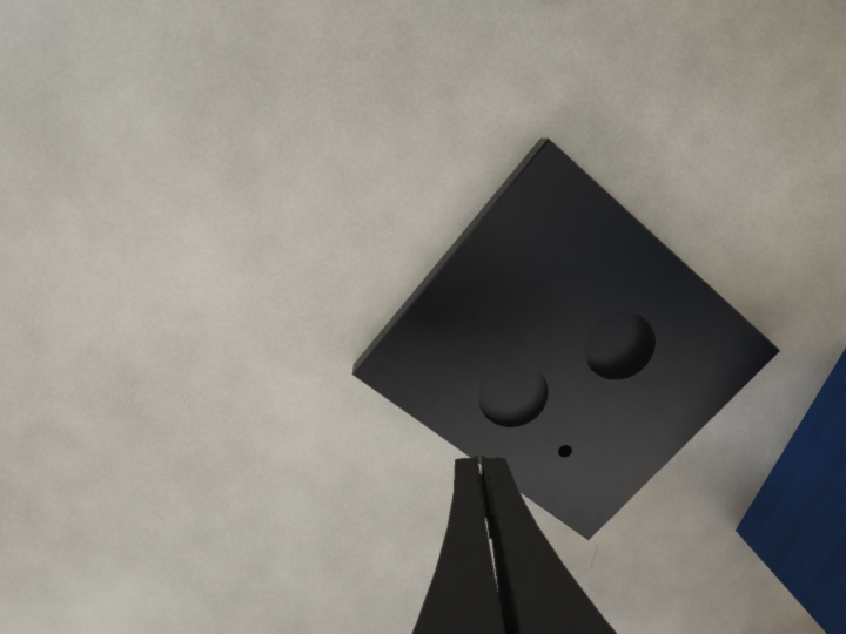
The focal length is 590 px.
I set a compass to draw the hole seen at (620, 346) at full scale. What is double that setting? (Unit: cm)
2 cm.
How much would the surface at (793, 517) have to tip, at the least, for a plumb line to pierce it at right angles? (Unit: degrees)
90°.
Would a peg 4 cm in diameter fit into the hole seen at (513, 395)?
No.
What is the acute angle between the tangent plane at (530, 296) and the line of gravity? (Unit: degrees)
90°.
